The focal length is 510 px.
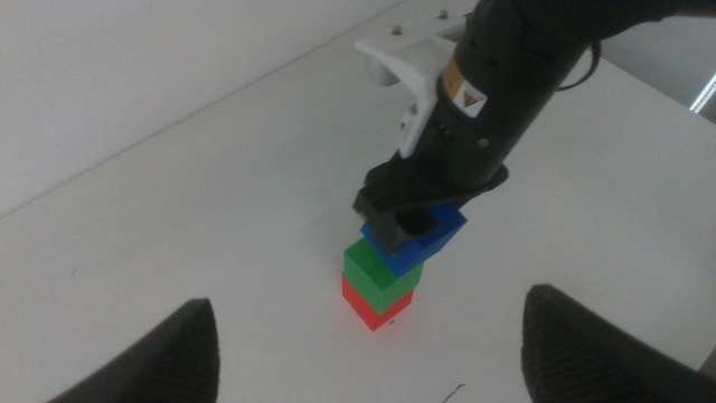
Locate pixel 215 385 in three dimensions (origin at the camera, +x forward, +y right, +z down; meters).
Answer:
(0.117, -0.033, 0.042)

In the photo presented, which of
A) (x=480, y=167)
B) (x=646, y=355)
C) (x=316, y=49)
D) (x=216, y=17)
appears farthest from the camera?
(x=316, y=49)

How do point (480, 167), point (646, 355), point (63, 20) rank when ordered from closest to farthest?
point (646, 355)
point (480, 167)
point (63, 20)

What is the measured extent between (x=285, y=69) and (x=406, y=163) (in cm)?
48.9

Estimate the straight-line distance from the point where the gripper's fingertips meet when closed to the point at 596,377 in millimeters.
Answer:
49

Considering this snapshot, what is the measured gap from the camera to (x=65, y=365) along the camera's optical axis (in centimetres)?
47.5

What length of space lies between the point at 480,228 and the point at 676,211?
0.756 ft

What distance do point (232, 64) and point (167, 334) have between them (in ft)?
2.014

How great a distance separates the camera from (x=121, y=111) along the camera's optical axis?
0.591 metres

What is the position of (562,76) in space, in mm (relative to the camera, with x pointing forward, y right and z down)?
(241, 97, -59)

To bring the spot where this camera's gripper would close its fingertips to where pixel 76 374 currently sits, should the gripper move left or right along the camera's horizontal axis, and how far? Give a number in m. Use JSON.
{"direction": "left", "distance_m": 0.262}

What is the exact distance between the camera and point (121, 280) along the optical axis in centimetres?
53.1

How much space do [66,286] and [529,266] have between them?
1.596ft

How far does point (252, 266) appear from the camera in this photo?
54.8 cm

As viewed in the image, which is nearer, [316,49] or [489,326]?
[489,326]

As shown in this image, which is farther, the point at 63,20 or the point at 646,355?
the point at 63,20

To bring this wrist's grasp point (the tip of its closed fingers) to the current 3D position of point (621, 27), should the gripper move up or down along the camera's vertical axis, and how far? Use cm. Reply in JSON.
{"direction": "up", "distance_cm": 10.0}

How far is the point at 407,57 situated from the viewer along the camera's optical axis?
288mm

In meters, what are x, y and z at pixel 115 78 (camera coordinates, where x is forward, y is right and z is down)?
(0.563, -0.267, -0.135)

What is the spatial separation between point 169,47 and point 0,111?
7.18 inches

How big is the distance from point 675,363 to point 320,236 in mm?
500

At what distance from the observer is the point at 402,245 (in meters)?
0.334

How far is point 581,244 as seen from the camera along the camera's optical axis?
56.3 centimetres

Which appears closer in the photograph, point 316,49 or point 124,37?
point 124,37

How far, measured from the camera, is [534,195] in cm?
60.6

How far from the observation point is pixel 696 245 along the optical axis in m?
0.560

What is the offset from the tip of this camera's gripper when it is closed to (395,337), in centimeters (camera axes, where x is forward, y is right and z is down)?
(37.6, 3.3, 10.2)
